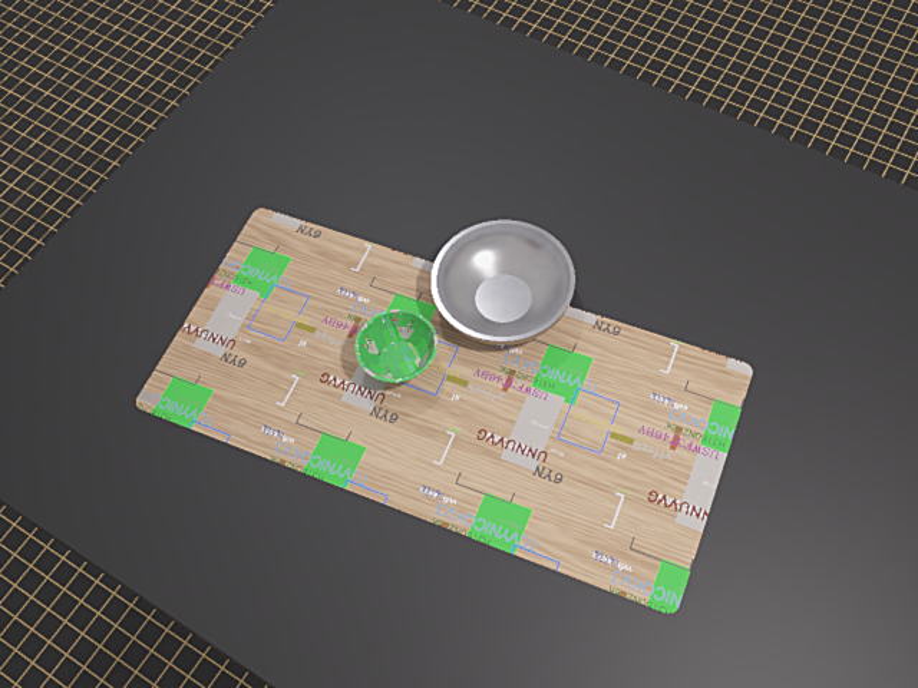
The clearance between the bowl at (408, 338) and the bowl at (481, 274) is 15 mm.
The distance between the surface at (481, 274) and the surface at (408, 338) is 109 mm.
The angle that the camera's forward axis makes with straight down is 29 degrees.
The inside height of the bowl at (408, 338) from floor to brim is 30 mm.
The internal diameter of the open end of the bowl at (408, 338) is 76 mm.
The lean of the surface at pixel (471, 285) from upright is 68 degrees.
